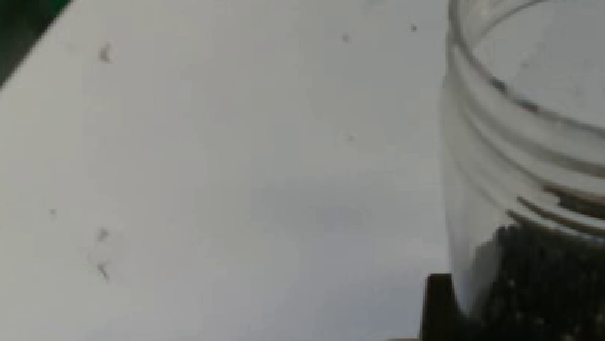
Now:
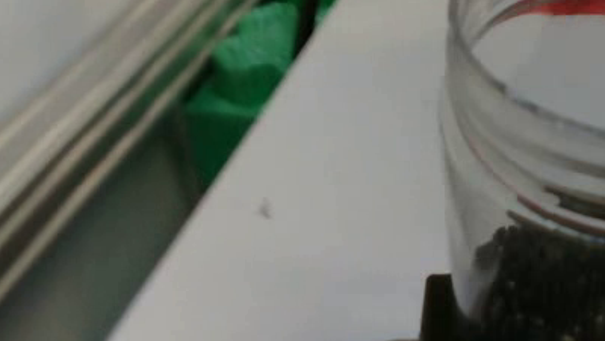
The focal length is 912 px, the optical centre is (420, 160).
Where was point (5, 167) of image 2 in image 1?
out of view
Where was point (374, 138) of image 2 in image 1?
out of view
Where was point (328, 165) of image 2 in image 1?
[182, 7]
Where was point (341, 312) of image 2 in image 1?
[188, 153]
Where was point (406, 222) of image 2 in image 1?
[266, 59]
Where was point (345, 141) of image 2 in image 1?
out of view
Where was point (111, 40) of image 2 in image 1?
out of view
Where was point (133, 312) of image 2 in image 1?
out of view
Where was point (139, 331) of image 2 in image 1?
out of view
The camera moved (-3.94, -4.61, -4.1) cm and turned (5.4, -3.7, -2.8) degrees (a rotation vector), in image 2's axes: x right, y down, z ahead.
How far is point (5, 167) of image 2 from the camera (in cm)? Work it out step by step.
In image 1: out of view, so can't triangulate
Estimated depth ≈ 59.8 cm
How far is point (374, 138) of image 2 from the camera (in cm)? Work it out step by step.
In image 1: out of view, so can't triangulate
Estimated depth ≈ 59.8 cm
